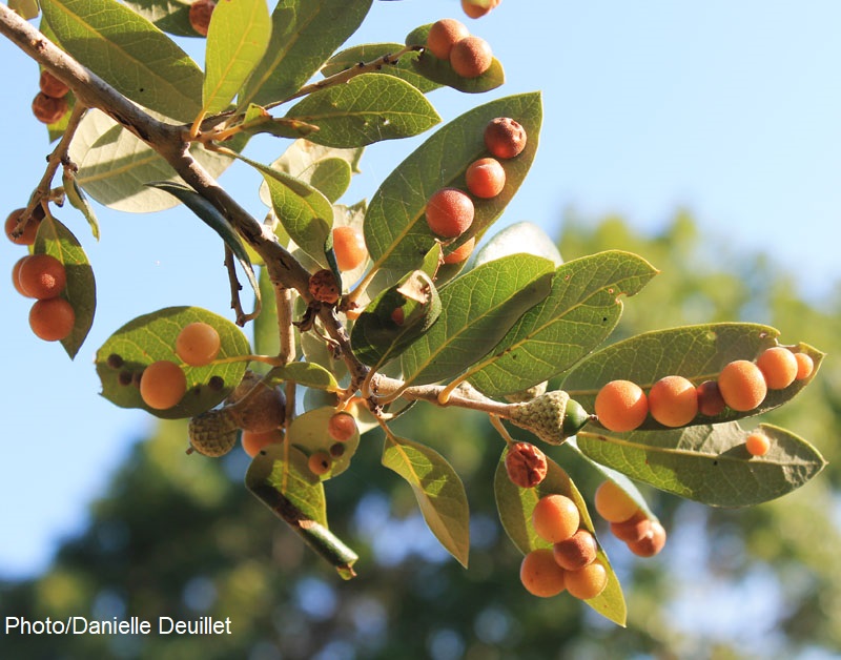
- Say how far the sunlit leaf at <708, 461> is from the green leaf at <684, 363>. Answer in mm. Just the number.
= 26
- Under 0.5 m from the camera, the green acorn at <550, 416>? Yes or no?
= yes
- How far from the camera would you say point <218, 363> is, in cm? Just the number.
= 29.4
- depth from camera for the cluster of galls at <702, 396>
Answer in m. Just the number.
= 0.274
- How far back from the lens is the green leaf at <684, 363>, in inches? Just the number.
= 11.2
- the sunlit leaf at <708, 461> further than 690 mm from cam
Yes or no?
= no
